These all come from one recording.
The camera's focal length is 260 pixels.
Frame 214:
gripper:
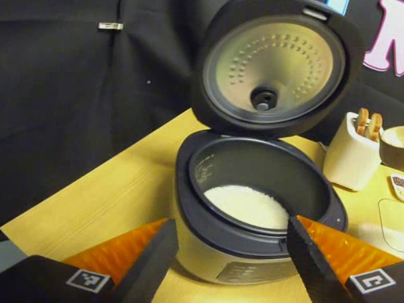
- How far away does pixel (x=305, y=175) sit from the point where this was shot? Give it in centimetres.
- 37.5 cm
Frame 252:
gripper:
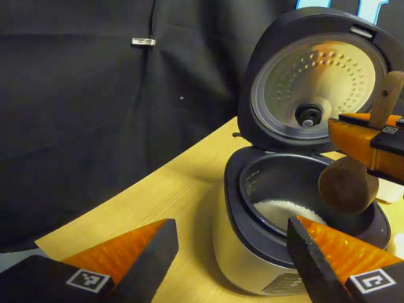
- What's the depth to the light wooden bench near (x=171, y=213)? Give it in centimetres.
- 43.8 cm
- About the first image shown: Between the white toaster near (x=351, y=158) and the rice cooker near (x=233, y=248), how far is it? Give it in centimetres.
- 46.4 cm
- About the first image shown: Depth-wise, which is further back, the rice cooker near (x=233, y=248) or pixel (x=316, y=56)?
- Pixel (x=316, y=56)
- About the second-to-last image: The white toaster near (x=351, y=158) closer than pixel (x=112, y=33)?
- Yep
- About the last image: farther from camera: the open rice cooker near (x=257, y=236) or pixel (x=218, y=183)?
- Pixel (x=218, y=183)
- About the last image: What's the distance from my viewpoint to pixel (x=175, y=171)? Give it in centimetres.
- 55.2 cm
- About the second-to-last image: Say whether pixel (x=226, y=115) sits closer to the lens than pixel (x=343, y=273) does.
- Nope
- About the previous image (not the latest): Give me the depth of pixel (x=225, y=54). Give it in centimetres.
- 29.3 cm
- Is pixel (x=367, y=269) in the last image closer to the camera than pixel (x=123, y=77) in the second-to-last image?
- Yep
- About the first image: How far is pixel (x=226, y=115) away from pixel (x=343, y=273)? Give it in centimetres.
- 32.8 cm
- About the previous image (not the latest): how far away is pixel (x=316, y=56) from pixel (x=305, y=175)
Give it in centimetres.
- 21.0 cm
